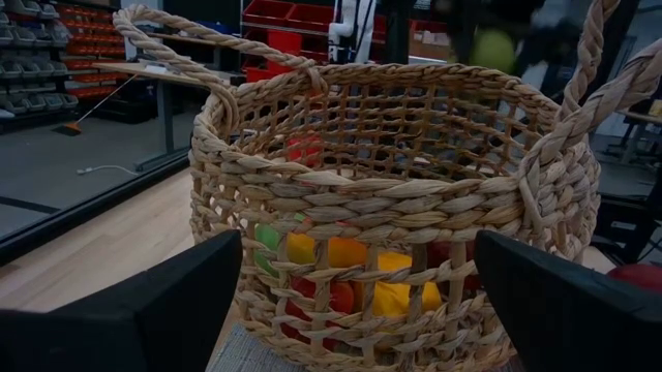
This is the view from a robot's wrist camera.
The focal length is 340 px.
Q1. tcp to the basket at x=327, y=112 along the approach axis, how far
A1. 11.0 in

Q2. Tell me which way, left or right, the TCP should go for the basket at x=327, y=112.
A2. left

